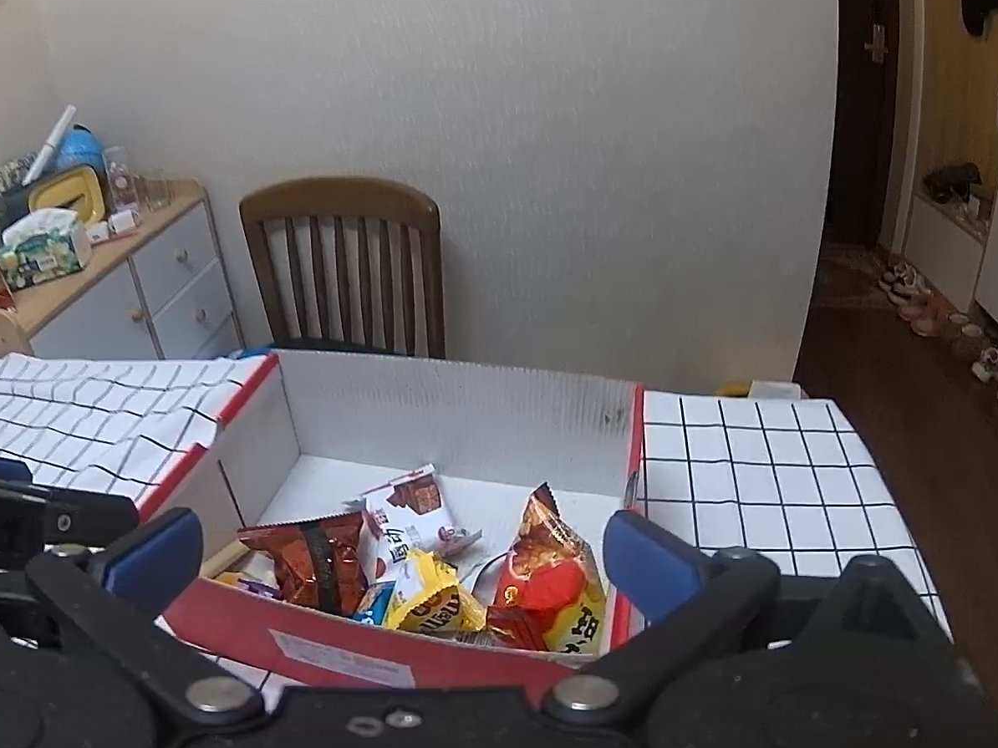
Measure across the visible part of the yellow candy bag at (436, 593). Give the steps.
Physical size ≈ 4.2 cm
Endpoints: (393, 587), (474, 599)
Apparent size = √((474 - 393)² + (599 - 587)²) = 82 px
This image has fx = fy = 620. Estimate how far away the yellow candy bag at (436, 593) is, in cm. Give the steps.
Distance = focal length × physical size / apparent size = 620 × 4.2 / 82 = 31.8 cm
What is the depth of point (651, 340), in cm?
122.6
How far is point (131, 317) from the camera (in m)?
1.002
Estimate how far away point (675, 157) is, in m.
1.010
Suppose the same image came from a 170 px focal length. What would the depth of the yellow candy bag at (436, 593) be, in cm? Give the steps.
Distance = focal length × physical size / apparent size = 170 × 4.2 / 82 = 8.7 cm
